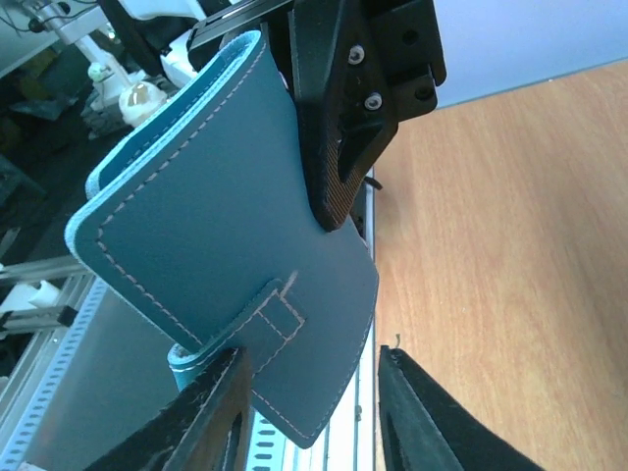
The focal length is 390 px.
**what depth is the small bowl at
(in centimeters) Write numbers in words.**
not found

